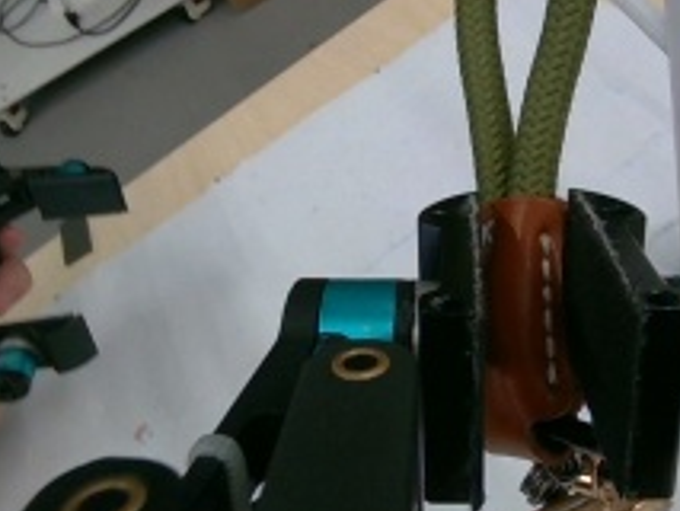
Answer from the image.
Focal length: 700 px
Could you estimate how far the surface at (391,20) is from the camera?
Approx. 522 mm

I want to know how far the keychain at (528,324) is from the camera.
Approx. 91 mm

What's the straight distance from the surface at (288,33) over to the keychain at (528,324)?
Approx. 1773 mm

